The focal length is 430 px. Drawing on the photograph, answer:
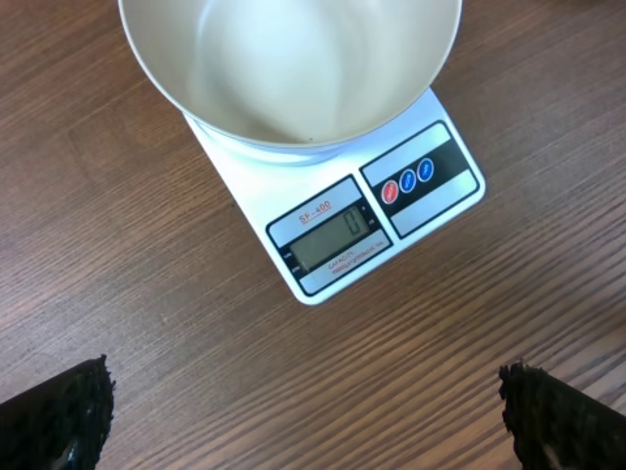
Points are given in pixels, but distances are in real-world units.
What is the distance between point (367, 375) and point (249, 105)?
195 millimetres

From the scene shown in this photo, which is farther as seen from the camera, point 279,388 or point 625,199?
point 625,199

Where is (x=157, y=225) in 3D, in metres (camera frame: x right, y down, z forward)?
(-0.108, -0.007, 0.295)

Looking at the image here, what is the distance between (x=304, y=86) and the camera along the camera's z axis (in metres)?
0.267

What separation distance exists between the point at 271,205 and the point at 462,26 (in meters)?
0.199

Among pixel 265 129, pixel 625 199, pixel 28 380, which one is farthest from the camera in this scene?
pixel 625 199

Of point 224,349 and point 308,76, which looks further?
point 224,349

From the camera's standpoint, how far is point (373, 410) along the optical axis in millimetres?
291

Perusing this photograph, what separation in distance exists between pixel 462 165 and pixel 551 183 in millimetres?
78

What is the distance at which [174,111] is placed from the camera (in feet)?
0.990

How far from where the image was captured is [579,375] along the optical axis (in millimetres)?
299

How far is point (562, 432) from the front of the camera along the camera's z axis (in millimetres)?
78

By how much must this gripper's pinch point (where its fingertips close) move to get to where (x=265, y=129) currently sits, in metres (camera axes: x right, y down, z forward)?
(-0.029, -0.098, 0.162)

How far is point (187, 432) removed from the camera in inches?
11.22

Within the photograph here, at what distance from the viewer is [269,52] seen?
0.267 metres

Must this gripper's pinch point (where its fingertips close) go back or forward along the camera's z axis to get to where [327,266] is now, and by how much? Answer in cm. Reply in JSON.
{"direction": "forward", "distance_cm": 18.4}

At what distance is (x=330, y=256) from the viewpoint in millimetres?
280

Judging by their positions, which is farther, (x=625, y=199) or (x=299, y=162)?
(x=625, y=199)

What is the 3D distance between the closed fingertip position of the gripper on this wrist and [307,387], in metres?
0.208

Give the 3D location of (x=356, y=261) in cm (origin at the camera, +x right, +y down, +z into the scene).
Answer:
(2.9, 1.8, 28.1)

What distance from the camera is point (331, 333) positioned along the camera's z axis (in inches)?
11.57

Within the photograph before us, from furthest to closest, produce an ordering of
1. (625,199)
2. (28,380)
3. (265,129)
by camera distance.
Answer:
(625,199)
(28,380)
(265,129)

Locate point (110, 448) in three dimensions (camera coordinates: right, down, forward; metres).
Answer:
(-0.136, 0.143, 0.282)

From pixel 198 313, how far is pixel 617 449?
26.0 cm

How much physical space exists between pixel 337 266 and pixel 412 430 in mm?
127

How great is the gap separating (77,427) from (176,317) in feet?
0.699

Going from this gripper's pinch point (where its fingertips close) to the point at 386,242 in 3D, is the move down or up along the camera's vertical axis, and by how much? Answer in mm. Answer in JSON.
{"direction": "up", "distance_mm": 29}
